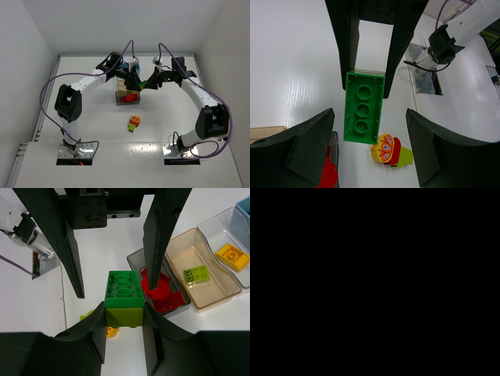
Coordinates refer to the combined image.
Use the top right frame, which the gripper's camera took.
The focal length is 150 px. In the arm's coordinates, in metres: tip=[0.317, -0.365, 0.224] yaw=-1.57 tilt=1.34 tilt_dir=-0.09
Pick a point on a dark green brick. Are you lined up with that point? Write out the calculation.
Dark green brick: pixel (363, 109)
Going straight down, the gripper lands at: (369, 113)
Offset right in the picture ≈ -0.009 m
Offset up in the picture ≈ -0.002 m
Picture right, in the arm's axes = (cos(yaw), sin(yaw)) = (cos(-1.57), sin(-1.57)) = (0.001, -1.000)
Picture up, in the arm's axes = (-sin(yaw), cos(yaw)) = (1.000, 0.001)
Move = offset right × picture right + offset up × picture up = -0.009 × (0.001, -1.000) + (-0.002) × (1.000, 0.001) = (-0.002, 0.009) m
New position = tip + move = (0.317, -0.365) + (-0.002, 0.009) = (0.315, -0.356) m
Length of the move = √((-0.002)² + 0.009²) = 0.009 m
Lined up (within 0.02 m)? 0.009 < 0.02, so yes
